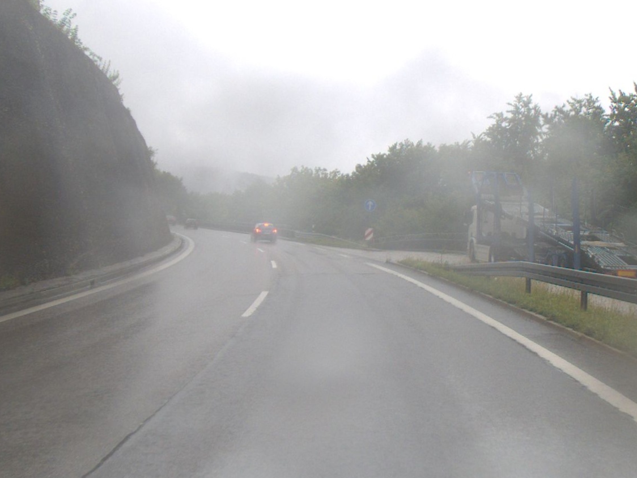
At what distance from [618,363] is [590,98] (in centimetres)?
5944

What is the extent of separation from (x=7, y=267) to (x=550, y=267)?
1835 cm

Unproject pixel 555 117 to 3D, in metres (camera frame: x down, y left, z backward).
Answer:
(-9.46, -19.39, -73.59)

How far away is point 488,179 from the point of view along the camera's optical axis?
143 feet

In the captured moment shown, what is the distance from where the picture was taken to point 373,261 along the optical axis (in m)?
59.4

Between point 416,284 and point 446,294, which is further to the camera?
point 416,284

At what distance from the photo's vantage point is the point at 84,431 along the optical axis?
7067 millimetres

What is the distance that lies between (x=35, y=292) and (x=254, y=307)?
5396 millimetres

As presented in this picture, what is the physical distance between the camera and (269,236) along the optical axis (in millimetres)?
71534

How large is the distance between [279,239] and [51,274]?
4806 cm

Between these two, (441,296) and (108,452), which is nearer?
(108,452)

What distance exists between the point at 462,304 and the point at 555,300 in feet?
8.01

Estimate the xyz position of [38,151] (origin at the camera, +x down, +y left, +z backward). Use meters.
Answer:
(-2.26, 7.59, -25.60)

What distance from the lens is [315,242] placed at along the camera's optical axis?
71565 millimetres

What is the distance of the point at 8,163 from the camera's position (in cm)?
2261

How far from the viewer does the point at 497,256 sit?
38.6 metres

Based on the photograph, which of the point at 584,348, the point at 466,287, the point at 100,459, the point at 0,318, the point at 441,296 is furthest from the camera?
the point at 466,287

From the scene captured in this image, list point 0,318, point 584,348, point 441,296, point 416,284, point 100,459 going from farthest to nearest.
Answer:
point 416,284 > point 441,296 > point 0,318 > point 584,348 > point 100,459

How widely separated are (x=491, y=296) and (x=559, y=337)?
702cm

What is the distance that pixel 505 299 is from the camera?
58.3ft

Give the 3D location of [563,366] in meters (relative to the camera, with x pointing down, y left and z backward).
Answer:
(1.35, -2.71, -9.99)

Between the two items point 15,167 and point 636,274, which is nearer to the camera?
point 15,167

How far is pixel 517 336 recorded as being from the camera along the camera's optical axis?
12571 millimetres
